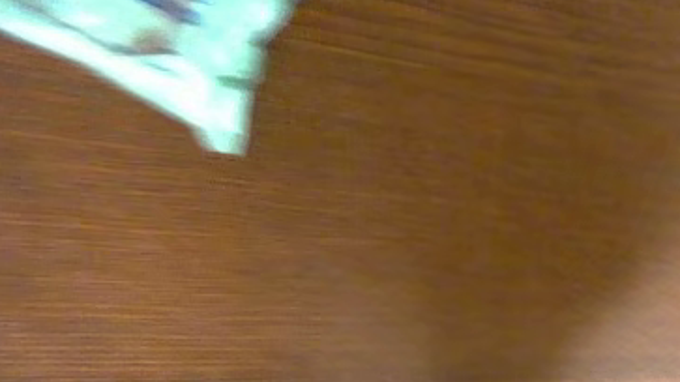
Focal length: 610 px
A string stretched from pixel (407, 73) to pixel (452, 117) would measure 1.0 inches.
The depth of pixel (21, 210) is 9.1 inches.
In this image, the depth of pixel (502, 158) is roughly 9.9 inches.
